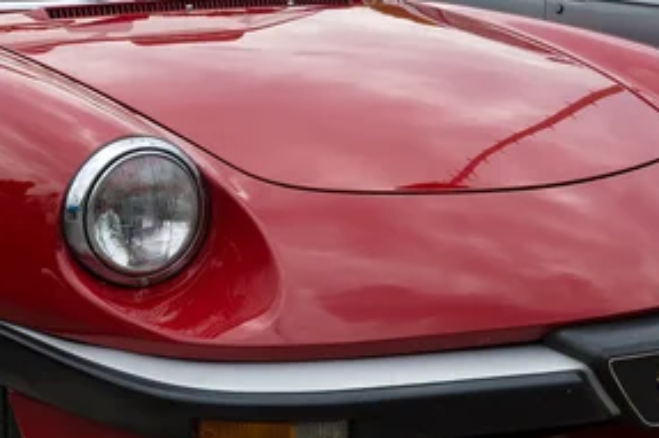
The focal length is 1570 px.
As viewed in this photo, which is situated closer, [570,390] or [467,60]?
[570,390]

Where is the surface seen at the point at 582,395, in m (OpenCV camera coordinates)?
(0.43, 0.30, 2.69)

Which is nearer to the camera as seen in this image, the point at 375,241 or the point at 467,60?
the point at 375,241

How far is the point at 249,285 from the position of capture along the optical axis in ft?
8.94

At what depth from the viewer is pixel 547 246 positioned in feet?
9.38

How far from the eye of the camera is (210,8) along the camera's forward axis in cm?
391

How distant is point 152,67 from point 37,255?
0.59 meters

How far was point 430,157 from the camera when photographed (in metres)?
3.00

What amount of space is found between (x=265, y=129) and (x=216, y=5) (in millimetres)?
1038

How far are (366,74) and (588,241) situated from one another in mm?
675

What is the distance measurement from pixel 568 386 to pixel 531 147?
600mm

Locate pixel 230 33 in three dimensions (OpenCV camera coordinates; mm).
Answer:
(-226, -425, 3570)

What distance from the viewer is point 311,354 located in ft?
8.68

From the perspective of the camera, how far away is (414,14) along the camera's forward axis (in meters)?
4.05

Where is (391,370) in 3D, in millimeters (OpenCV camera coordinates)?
(104, 255, 2649)

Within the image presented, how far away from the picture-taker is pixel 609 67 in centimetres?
377

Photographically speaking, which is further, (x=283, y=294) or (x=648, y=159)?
(x=648, y=159)

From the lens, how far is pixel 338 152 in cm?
296

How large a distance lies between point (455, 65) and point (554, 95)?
0.74ft

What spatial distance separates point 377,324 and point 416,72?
848mm

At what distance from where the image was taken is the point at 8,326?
9.36 feet
